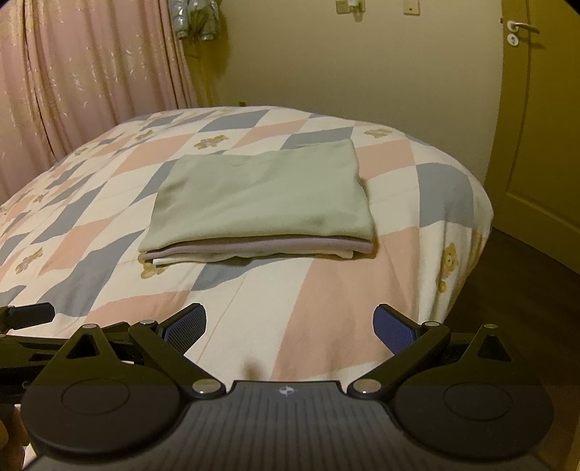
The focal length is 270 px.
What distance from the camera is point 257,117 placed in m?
0.682

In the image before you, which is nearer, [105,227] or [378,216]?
[378,216]

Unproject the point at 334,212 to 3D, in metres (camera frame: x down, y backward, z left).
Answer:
(-0.037, -0.272, -0.045)

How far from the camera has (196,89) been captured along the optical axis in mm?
1769

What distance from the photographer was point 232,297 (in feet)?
0.819

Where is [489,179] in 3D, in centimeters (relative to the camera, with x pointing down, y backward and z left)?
(-31.4, -96.5, -90.4)

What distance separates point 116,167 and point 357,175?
53.1 cm

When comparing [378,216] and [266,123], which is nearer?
[378,216]

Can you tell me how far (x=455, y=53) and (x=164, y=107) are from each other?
6.166 feet

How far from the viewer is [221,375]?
0.187m

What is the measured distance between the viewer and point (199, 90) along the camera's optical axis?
1.791 meters

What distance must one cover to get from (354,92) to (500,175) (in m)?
0.902

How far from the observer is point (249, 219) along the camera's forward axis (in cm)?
27.9

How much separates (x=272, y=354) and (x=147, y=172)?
472 millimetres

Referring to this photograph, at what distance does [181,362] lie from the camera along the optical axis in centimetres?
6.8

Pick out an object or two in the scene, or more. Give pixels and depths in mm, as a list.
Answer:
- pale green folded cloth garment (261, 196): 314 mm
- pink-and-blue checked quilted bed (326, 308): 229 mm

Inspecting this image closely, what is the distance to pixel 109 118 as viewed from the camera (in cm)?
138.0
